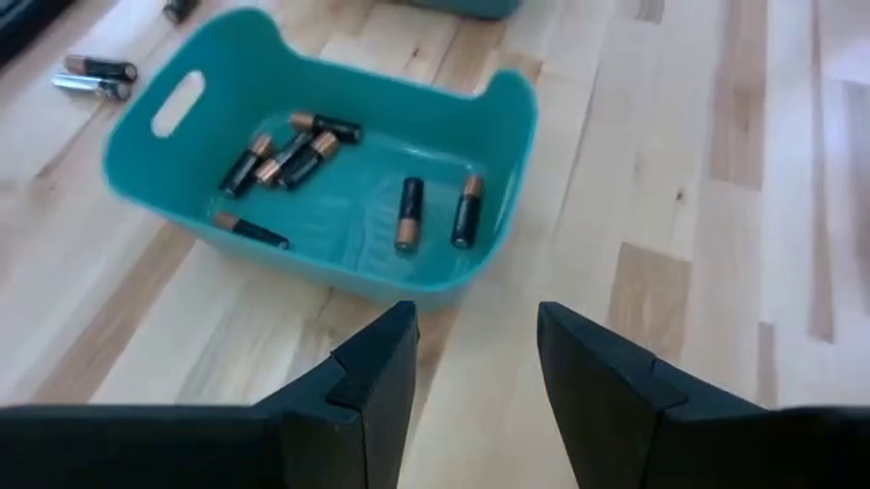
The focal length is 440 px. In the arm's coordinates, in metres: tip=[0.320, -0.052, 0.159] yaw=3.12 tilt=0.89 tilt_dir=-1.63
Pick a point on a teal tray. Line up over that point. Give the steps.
Teal tray: pixel (163, 170)
Going straight down, the gripper lands at: (447, 428)
Offset right in the image: about -0.165 m
Offset up in the image: about 0.129 m
Image right, in the arm's axes = (cos(yaw), sin(yaw)) = (cos(3.12), sin(3.12)) = (-1.000, 0.022)
Image up, in the arm's axes = (-sin(yaw), cos(yaw)) = (-0.022, -1.000)
Move = offset right * image right + offset up * image up = -0.165 * (-1.000, 0.022) + 0.129 * (-0.022, -1.000) = (0.162, -0.133) m
New position = tip + move = (0.320, -0.052) + (0.162, -0.133) = (0.482, -0.185) m
Length of the move = sqrt(0.162^2 + (-0.133)^2) = 0.210 m
Lined up before the move (within 0.02 m)? 0.210 >= 0.02, so no
